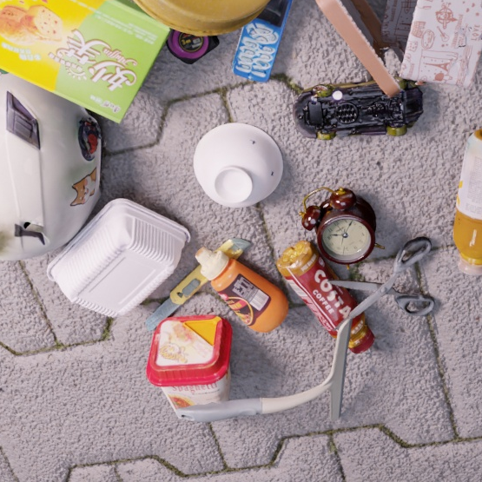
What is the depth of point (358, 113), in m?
0.950
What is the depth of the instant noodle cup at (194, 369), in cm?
113.7
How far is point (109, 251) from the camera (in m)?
1.042
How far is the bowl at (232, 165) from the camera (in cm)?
101.7
